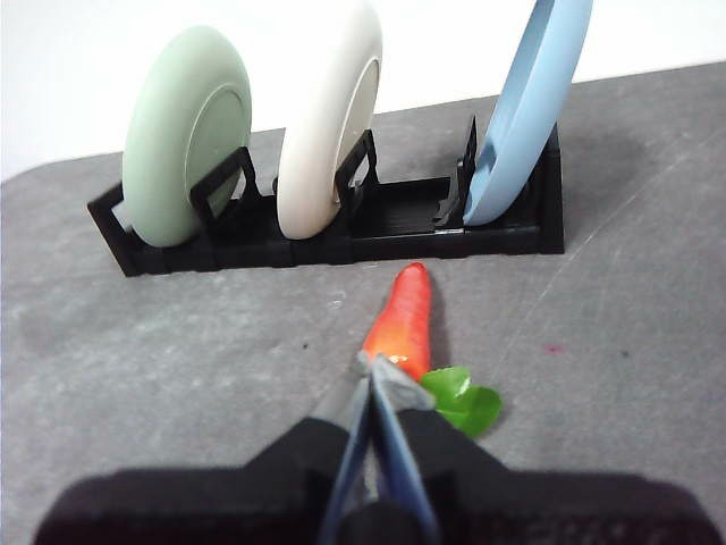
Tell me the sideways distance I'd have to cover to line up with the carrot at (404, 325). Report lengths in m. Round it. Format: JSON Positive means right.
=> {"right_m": 0.02}
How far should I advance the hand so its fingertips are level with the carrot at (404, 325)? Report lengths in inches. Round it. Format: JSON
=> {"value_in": 6}
